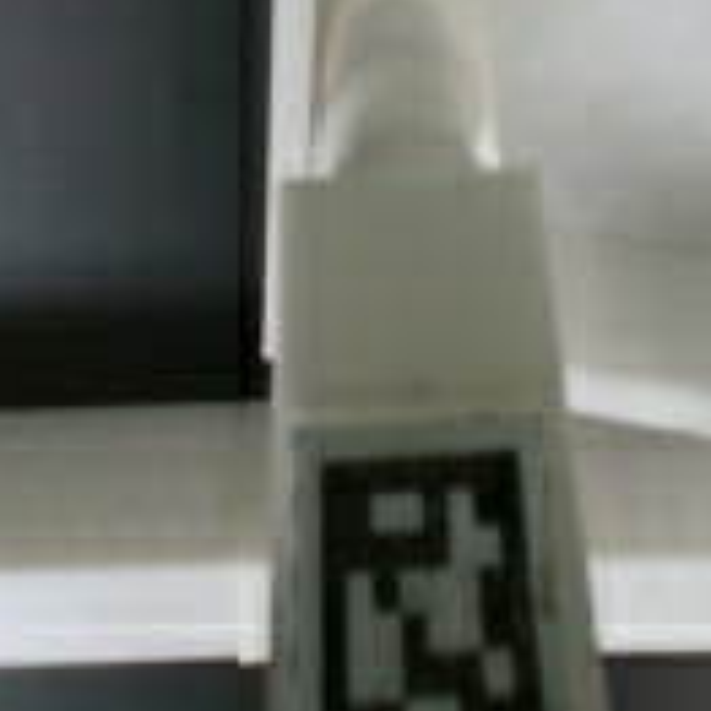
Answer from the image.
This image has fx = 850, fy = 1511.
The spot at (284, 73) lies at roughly 0.14m from the camera.
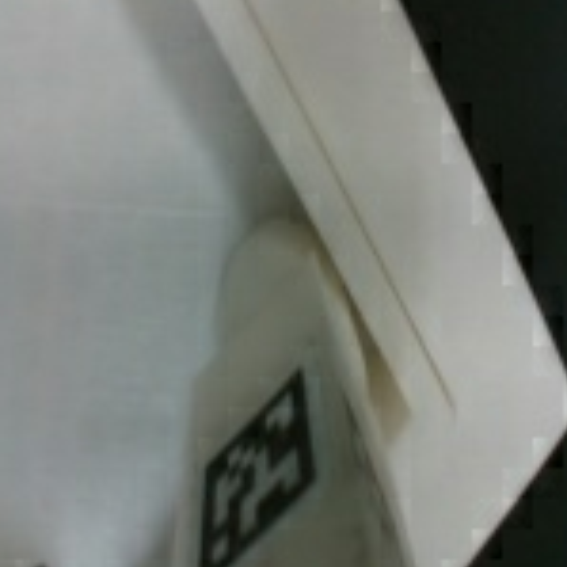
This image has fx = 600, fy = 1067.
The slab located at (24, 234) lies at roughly 0.14m from the camera.
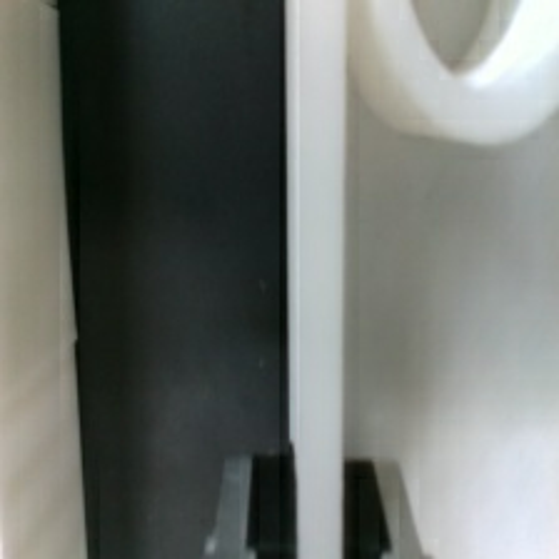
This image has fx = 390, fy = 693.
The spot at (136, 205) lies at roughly 0.11m from the camera.
